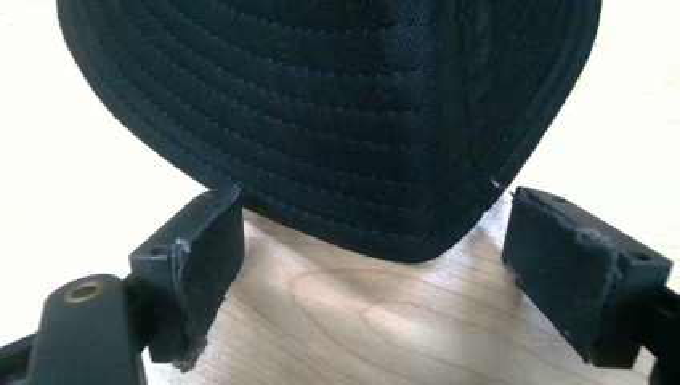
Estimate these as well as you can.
the point at [90, 225] camera range: 11.9 cm
depth reading for the point at [514, 364]: 10.0 cm
camera-to-point at [92, 63] distance: 14.0 cm
the point at [55, 188] depth (from camera): 12.3 cm
closer to viewer the point at [339, 281] vs the point at [640, 16]: the point at [339, 281]
the point at [433, 320] range from camera: 10.6 cm
